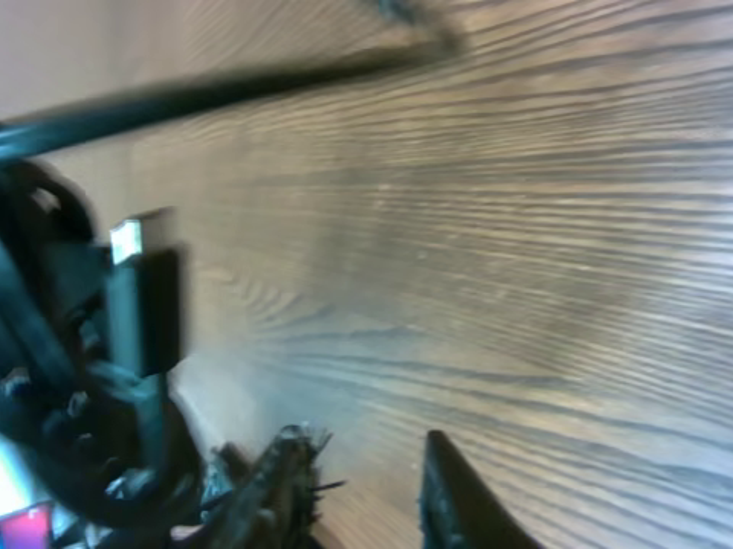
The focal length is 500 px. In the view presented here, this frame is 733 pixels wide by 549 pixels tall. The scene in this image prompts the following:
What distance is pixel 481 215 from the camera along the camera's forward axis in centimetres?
22.8

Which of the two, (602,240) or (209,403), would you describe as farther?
(209,403)

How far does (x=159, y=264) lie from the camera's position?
0.169 meters

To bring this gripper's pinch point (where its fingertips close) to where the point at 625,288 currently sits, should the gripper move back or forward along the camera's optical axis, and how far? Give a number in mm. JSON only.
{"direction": "forward", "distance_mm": 82}

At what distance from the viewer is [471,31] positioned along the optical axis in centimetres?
22.1

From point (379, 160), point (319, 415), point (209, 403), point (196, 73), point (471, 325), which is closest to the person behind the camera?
point (471, 325)

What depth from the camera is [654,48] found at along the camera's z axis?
0.525ft

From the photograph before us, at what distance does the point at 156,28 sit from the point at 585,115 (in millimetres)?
627

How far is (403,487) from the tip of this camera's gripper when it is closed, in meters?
0.227

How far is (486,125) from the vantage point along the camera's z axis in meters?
0.220

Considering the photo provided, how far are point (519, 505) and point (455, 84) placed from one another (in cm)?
19.9

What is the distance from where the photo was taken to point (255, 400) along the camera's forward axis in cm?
48.3

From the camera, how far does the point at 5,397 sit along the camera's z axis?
161mm

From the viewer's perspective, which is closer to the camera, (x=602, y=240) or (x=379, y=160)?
(x=602, y=240)

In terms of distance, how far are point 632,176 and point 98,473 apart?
8.68 inches

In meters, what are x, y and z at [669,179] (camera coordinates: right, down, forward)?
(0.100, -0.032, 0.161)

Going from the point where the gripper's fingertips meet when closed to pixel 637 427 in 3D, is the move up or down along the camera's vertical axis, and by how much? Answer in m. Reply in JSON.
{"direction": "down", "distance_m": 0.022}

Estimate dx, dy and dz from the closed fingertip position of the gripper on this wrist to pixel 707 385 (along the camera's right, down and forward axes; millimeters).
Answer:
(110, 2, 63)

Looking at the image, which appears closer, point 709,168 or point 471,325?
point 709,168

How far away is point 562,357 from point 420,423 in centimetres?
10.7

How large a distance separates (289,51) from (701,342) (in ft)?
1.042

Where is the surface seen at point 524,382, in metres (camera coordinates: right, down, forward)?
(0.070, 0.048, 0.218)

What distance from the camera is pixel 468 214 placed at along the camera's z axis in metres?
0.235

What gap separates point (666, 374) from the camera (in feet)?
0.553

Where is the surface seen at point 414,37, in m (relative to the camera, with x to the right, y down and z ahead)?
(0.025, -0.121, 0.251)

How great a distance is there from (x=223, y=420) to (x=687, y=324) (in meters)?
0.512

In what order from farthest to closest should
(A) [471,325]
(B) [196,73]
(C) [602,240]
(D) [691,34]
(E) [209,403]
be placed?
(E) [209,403] > (B) [196,73] > (A) [471,325] > (C) [602,240] > (D) [691,34]
